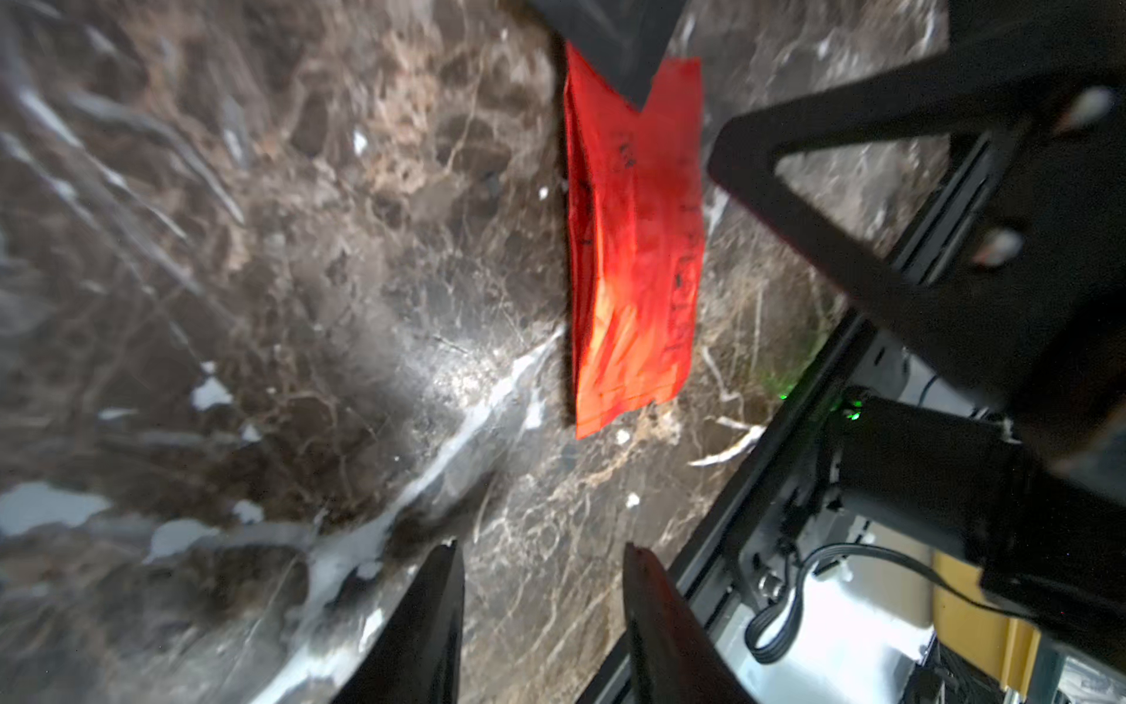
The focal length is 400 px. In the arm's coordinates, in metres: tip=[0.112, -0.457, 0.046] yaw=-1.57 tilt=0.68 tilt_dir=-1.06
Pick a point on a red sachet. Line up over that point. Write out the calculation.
Red sachet: at (635, 218)
Going straight down, the gripper lands at: (500, 510)
Offset right in the image ≈ 0.039 m
Offset up in the image ≈ 0.080 m
Image right, in the arm's axes = (cos(yaw), sin(yaw)) = (cos(-1.57), sin(-1.57)) = (0.001, -1.000)
Image up, in the arm's axes = (-sin(yaw), cos(yaw)) = (1.000, 0.001)
Move = offset right × image right + offset up × image up = 0.039 × (0.001, -1.000) + 0.080 × (1.000, 0.001) = (0.080, -0.039) m
New position = tip + move = (0.112, -0.457) + (0.080, -0.039) = (0.192, -0.496) m
Length of the move = √(0.080² + (-0.039)²) = 0.089 m
Lined up to begin with (within 0.02 m)? 0.089 ≥ 0.02, so no
